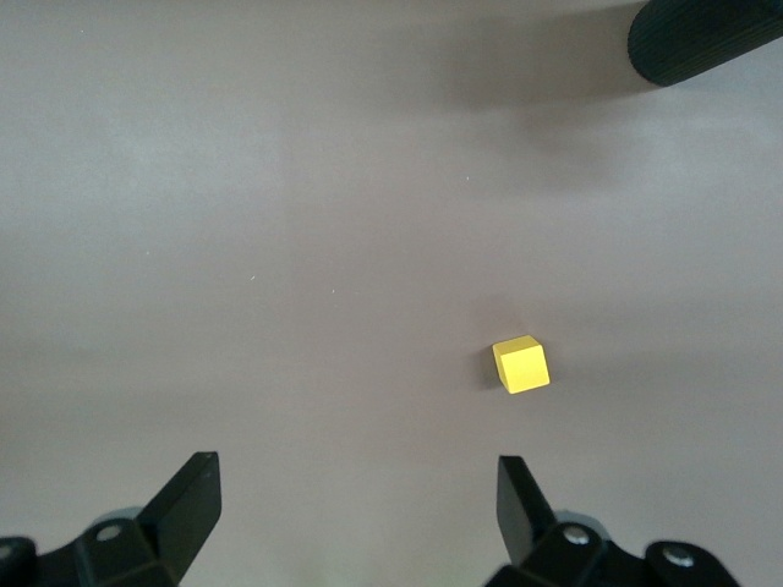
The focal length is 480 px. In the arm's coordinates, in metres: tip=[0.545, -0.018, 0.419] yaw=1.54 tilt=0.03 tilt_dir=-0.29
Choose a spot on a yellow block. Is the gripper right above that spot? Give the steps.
Yellow block: at (520, 365)
Where the gripper would land: (384, 294)
Gap right in the image ≈ 0.154 m
Gap up in the image ≈ -0.076 m
Image right, in the arm's axes = (cos(yaw), sin(yaw)) = (cos(1.54), sin(1.54)) = (0.031, 1.000)
Image up, in the arm's axes = (-sin(yaw), cos(yaw)) = (-1.000, 0.031)
Move = gap right × image right + gap up × image up = 0.154 × (0.031, 1.000) + (-0.076) × (-1.000, 0.031) = (0.081, 0.152) m
Goal = tip + move = (0.545, -0.018) + (0.081, 0.152) = (0.626, 0.134) m
Distance to move = √(0.081² + 0.152²) = 0.172 m
Lined up (within 0.02 m)? 0.172 ≥ 0.02, so no
